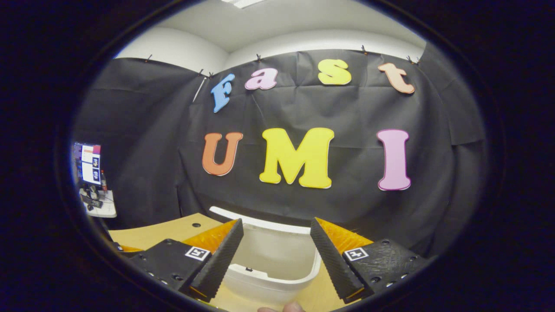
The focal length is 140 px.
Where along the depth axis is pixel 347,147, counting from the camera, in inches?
21.6 inches
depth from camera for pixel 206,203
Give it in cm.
81.3 centimetres
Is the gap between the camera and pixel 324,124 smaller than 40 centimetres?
No
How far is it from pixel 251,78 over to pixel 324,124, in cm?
64.2 centimetres
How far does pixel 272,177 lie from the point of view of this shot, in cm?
67.8 centimetres
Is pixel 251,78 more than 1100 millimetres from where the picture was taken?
No
